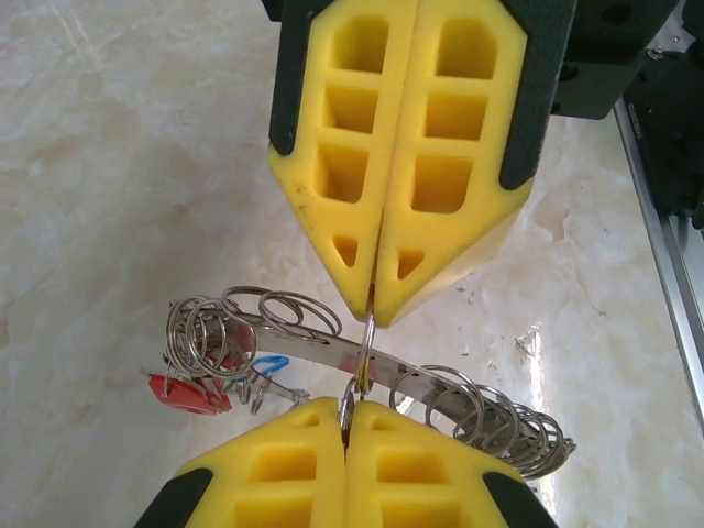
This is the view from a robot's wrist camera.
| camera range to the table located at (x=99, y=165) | 13.8in. |
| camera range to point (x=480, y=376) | 10.8in. |
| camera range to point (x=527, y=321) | 11.5in. |
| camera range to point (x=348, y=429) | 3.1in. |
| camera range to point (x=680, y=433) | 10.2in. |
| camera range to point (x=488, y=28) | 2.9in. |
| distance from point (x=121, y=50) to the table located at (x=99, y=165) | 5.9in. |
